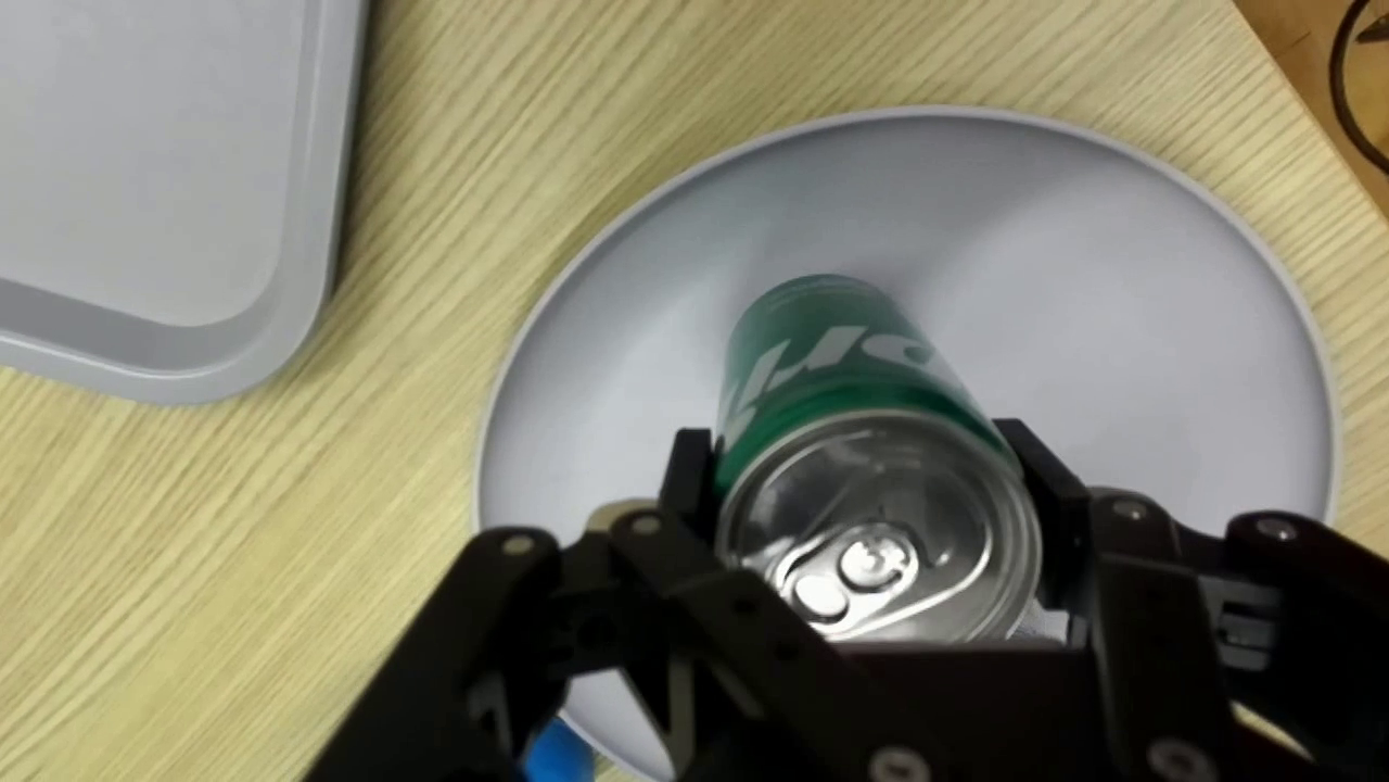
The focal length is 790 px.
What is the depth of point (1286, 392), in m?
0.232
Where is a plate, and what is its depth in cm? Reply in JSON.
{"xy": [1101, 300], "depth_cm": 23.0}
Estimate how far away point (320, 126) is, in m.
0.206
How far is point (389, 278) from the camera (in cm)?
23.9
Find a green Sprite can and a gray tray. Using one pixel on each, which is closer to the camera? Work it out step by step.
Green Sprite can: pixel (875, 512), depth: about 13.6 cm
Gray tray: pixel (176, 101), depth: about 21.9 cm
Compare the depths: 13.6 < 21.9
Answer: green Sprite can
